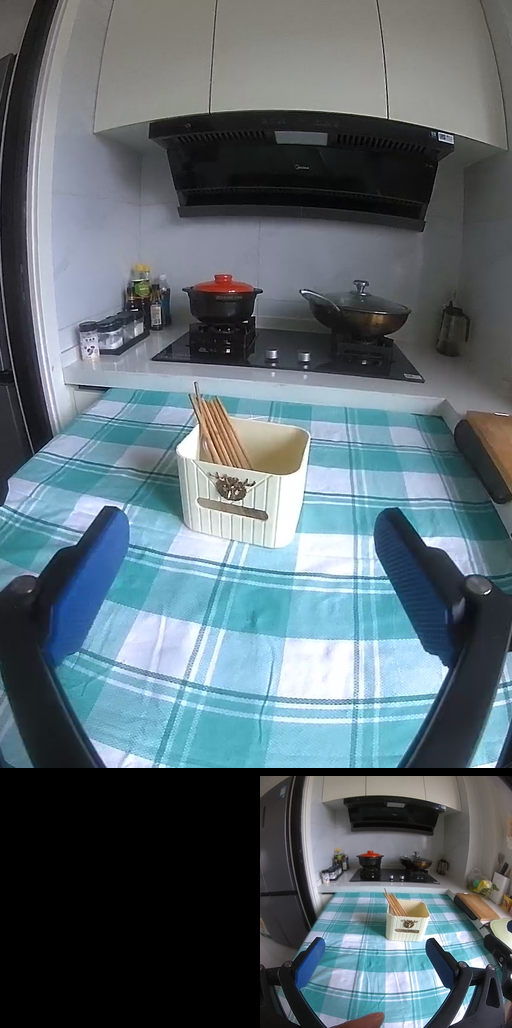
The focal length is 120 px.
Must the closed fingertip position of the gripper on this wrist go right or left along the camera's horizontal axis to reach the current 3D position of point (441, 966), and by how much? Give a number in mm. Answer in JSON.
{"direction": "right", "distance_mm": 58}

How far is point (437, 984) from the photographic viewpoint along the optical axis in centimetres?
29.6

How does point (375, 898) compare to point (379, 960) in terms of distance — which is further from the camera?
point (375, 898)

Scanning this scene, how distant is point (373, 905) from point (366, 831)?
2.980ft

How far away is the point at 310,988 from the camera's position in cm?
24.6

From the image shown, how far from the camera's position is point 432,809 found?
2.635 ft

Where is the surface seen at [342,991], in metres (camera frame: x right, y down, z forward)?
(-0.124, 0.269, 0.268)

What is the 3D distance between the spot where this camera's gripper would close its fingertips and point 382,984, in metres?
0.280

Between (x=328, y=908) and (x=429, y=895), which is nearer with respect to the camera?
(x=328, y=908)

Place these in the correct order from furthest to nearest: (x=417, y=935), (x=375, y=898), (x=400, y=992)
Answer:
(x=375, y=898), (x=417, y=935), (x=400, y=992)

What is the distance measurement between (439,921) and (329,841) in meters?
1.162

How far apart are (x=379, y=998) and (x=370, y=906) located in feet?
1.699

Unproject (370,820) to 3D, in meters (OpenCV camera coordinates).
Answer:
(-0.138, -0.806, 0.977)

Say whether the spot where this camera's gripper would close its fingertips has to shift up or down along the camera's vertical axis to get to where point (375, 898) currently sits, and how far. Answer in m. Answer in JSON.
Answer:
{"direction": "up", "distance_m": 0.064}

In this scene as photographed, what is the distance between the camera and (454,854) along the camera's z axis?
104.5 centimetres

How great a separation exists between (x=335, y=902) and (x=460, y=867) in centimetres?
113.6

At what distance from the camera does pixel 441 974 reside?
0.076 m

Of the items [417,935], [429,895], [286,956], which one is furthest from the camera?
[286,956]

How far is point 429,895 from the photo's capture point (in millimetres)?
873

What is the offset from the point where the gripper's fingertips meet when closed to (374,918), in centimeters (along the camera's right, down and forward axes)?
(-4.7, 4.7, 47.9)

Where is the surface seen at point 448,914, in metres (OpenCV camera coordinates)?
(0.382, 0.071, 0.661)

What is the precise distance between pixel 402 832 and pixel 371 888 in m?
0.808

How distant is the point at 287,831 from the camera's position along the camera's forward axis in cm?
52.4

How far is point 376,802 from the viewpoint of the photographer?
2.441 feet

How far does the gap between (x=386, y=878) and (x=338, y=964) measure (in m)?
0.784

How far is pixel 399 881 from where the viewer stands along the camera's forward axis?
937mm

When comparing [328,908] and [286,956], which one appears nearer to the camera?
[328,908]
